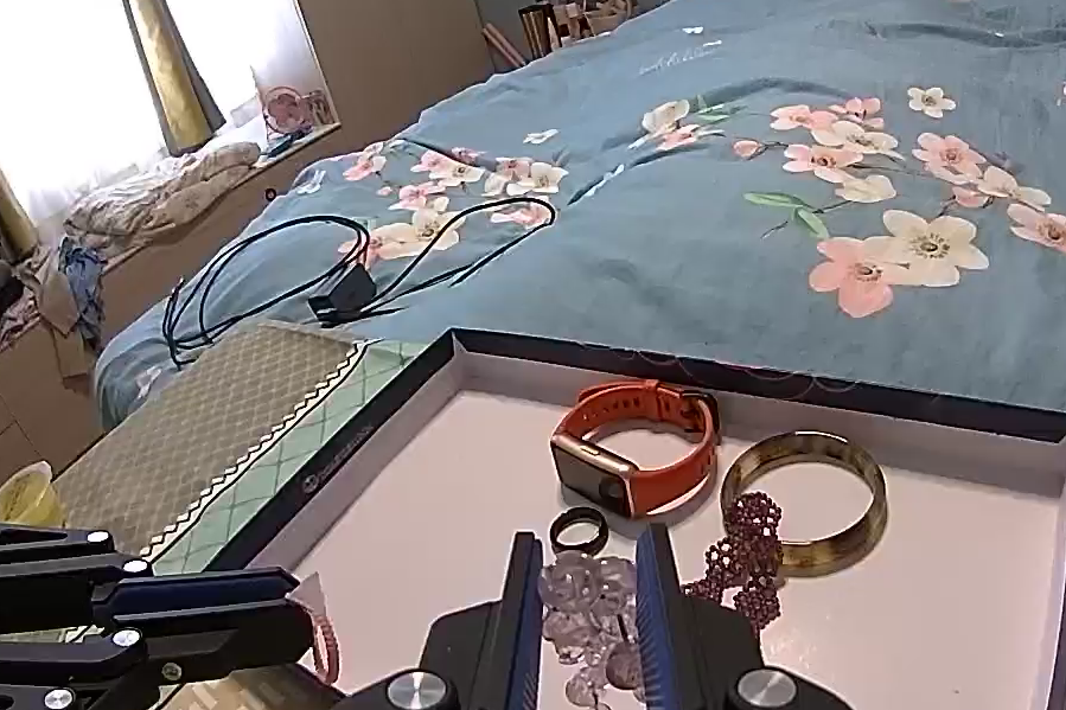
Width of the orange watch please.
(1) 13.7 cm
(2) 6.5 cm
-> 2
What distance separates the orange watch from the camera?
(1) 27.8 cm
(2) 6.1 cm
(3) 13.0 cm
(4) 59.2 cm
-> 1
